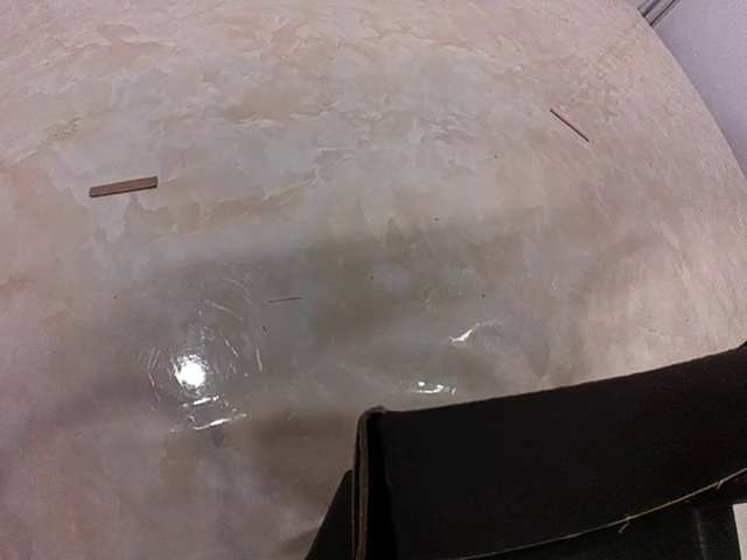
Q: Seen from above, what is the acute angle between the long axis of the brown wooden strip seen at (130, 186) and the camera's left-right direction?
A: Roughly 16°.
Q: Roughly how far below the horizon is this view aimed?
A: Roughly 64°.
